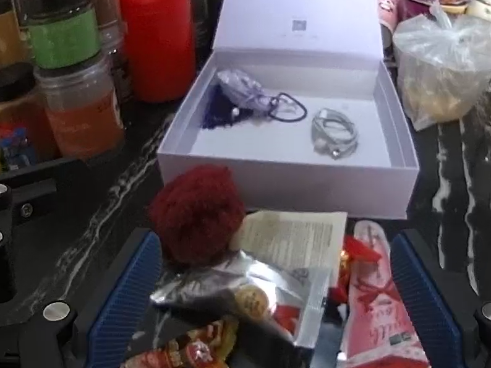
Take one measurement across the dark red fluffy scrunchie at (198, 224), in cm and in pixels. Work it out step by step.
Physical span ≈ 6.3 cm
Edges: (181, 173), (217, 261)
Apparent span = sqrt((217 - 181)^2 + (261 - 173)^2) = 95 px
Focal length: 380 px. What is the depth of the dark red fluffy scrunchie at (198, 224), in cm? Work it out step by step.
Depth = focal length * physical span / apparent span = 380 * 6.3 / 95 = 25.2 cm
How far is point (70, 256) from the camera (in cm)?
28.4
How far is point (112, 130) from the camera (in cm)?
38.4
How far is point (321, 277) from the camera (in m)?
0.238
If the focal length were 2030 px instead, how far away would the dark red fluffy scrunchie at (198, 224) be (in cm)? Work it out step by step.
Depth = focal length * physical span / apparent span = 2030 * 6.3 / 95 = 134.6 cm
